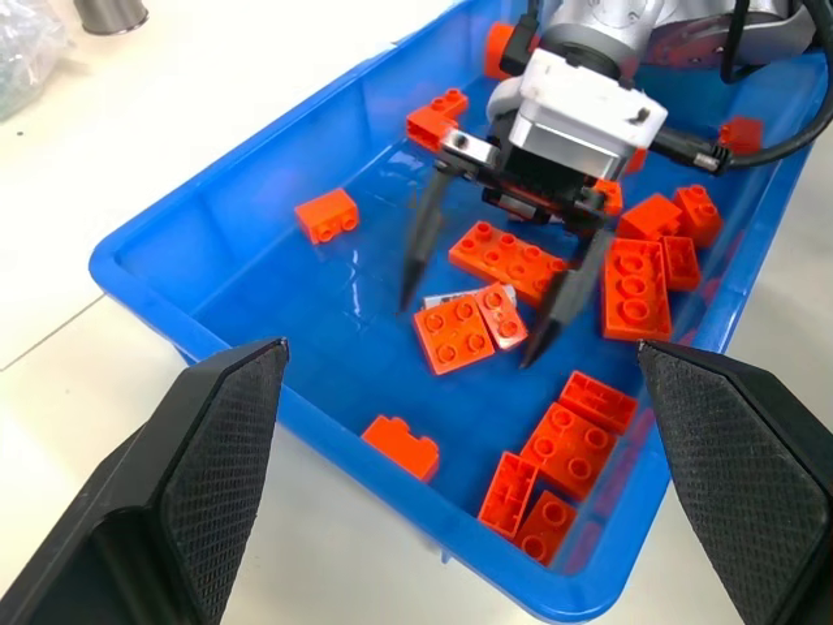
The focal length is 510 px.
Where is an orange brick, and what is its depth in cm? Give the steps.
Pixel: (452, 331)
Opposite edges: (442, 303), (464, 364)
Size in the image = sqrt((464 - 442)**2 + (364 - 303)**2) = 65 px
Real size ~ 3.0 cm
Distance from the camera = focal length * real size / size in the image = 510 * 3.0 / 65 = 23.5 cm
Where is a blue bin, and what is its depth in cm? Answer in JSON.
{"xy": [215, 266], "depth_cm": 25.5}
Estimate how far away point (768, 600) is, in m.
0.064
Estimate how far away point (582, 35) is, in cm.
20.3
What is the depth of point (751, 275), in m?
0.191
